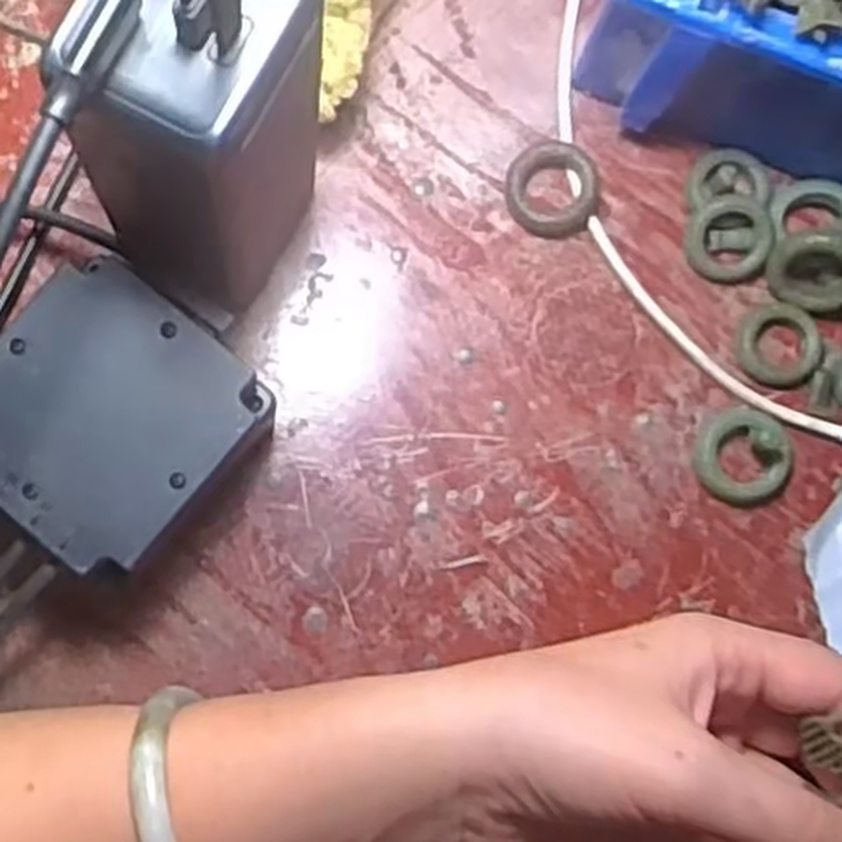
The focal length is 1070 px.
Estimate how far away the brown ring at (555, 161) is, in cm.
36.8
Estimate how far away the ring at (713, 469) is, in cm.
35.8
